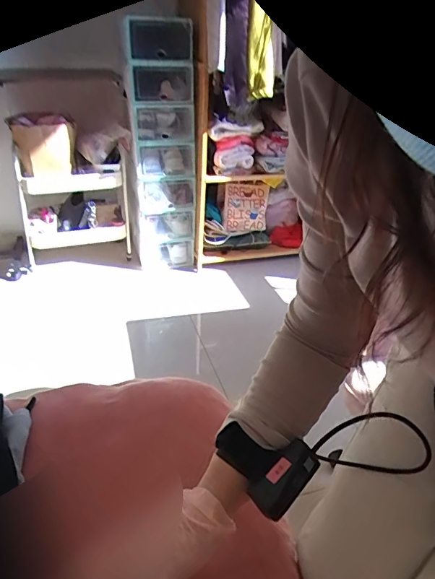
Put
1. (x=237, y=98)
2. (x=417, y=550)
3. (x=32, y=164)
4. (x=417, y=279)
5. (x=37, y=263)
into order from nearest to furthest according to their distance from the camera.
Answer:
(x=417, y=279), (x=417, y=550), (x=237, y=98), (x=32, y=164), (x=37, y=263)

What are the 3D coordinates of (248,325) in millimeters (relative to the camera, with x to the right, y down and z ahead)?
(123, 143, 1737)

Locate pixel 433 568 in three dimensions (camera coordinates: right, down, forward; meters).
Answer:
(0.222, 0.287, 0.454)

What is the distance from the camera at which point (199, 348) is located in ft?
6.68

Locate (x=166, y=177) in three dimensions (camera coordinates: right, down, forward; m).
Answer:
(-0.203, -0.444, 1.761)

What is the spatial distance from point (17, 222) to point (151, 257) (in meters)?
0.82

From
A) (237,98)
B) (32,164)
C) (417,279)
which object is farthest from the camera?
(32,164)

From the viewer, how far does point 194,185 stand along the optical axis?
1.72 meters

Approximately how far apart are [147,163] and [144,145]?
67 millimetres

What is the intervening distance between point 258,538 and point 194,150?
1496 millimetres

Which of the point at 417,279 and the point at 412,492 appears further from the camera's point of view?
the point at 412,492

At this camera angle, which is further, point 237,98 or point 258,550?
point 237,98

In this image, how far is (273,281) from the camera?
5.872 ft

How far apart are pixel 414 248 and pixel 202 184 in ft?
4.96

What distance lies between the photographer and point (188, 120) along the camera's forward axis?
5.616ft

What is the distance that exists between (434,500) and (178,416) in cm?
33.1

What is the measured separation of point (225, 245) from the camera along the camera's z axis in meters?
1.87

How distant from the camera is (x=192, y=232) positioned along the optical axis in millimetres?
1919

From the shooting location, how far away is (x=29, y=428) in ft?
1.89

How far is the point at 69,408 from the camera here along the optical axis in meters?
0.62

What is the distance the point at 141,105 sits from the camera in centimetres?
157.9

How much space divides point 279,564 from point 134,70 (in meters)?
1.58
